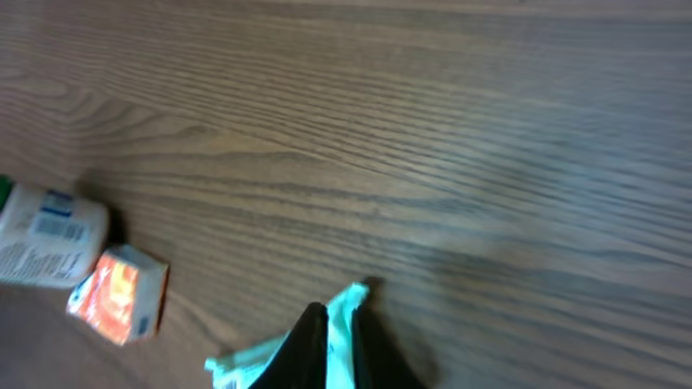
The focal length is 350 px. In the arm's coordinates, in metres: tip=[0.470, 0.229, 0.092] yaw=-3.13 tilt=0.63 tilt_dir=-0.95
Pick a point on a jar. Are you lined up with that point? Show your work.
Jar: at (54, 223)
Where the gripper would land if lowered straight down: (413, 274)
Error right in the picture ≈ -0.229 m
Error up in the picture ≈ 0.025 m
Picture right, in the arm's axes = (cos(yaw), sin(yaw)) = (cos(-3.13), sin(-3.13)) = (-1.000, -0.012)
Picture up, in the arm's axes = (-sin(yaw), cos(yaw)) = (0.012, -1.000)
Move = error right × picture right + error up × picture up = -0.229 × (-1.000, -0.012) + 0.025 × (0.012, -1.000) = (0.229, -0.022) m
Target = tip + move = (0.470, 0.229) + (0.229, -0.022) = (0.699, 0.207) m
Length of the move = √(0.229² + (-0.022)²) = 0.230 m
Lined up (within 0.02 m)? 0.230 ≥ 0.02, so no
